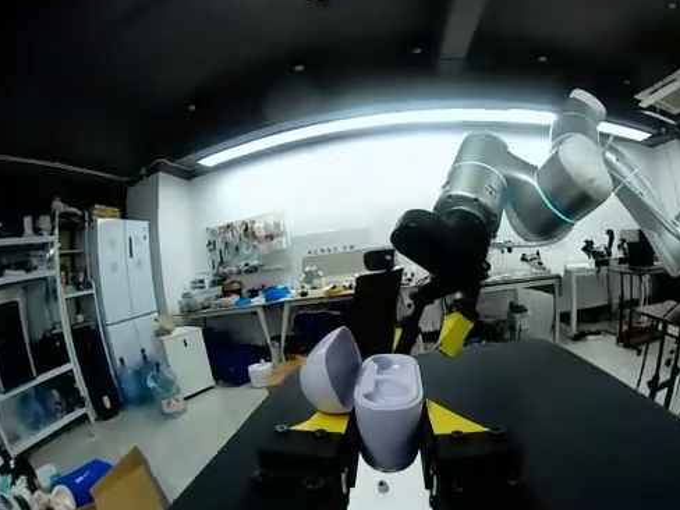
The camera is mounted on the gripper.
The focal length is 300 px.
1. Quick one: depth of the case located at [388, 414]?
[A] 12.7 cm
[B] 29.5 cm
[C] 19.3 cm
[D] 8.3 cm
[D] 8.3 cm
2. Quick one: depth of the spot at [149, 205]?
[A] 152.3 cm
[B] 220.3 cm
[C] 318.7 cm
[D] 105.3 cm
[C] 318.7 cm
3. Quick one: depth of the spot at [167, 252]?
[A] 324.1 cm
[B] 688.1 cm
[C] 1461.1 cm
[A] 324.1 cm
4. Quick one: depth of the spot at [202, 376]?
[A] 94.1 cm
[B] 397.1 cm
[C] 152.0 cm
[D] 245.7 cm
[D] 245.7 cm
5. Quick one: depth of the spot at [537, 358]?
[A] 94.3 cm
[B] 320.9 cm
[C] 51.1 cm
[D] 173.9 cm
[C] 51.1 cm
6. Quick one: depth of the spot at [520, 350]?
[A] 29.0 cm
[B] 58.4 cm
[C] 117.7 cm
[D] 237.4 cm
[B] 58.4 cm
